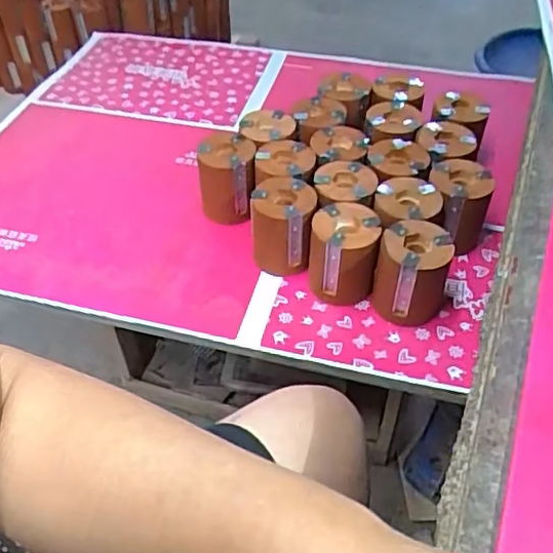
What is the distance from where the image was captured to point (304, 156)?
0.79 m

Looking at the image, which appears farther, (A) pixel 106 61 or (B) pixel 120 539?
(A) pixel 106 61

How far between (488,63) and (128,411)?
1.54m

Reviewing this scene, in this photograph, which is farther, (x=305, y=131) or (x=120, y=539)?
(x=305, y=131)

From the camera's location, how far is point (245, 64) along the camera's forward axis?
1174 mm

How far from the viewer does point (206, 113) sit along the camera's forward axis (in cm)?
103.8

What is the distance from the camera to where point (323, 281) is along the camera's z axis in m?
0.72

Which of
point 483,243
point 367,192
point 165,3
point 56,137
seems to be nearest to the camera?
point 367,192

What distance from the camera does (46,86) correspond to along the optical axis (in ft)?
3.56

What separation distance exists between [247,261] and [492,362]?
418mm

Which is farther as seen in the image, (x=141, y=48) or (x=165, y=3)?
(x=165, y=3)

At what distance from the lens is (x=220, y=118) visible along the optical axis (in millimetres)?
1022

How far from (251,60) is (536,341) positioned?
0.92 meters

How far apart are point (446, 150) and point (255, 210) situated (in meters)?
0.29

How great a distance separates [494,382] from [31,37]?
154.4 cm

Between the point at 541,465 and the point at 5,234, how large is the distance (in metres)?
0.72

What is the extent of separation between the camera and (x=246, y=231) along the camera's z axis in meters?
0.82

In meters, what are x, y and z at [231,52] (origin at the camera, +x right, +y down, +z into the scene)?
(-0.089, -0.443, 1.180)

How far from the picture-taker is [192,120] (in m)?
1.03

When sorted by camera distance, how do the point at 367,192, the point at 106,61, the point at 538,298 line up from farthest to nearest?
the point at 106,61 → the point at 367,192 → the point at 538,298

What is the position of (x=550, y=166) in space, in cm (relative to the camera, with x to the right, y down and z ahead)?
(25.0, -10.0, 55.1)

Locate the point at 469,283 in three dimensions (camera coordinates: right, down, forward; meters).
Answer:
(0.246, 0.009, 0.774)

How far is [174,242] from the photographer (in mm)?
834
